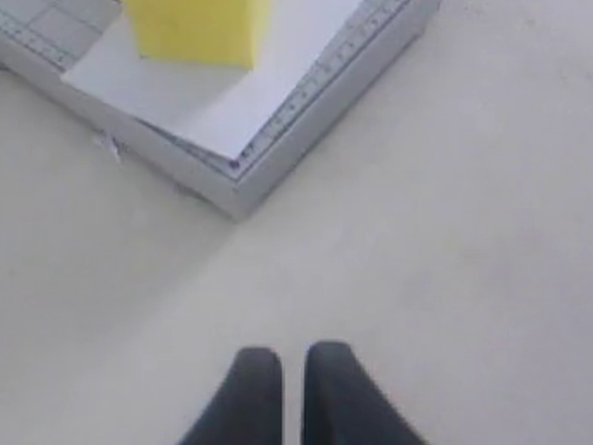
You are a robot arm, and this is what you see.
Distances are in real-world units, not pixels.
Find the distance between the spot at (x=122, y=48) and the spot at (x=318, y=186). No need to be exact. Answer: Somewhere around 12 centimeters.
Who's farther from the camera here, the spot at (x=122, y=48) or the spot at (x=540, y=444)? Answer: The spot at (x=122, y=48), it's more distant.
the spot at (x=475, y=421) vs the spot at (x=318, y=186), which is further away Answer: The more distant is the spot at (x=318, y=186).
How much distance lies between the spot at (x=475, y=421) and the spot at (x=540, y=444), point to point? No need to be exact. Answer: The distance is about 3 centimeters.
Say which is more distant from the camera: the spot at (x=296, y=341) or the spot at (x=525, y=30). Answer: Looks like the spot at (x=525, y=30).
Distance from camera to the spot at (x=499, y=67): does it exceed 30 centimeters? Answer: yes
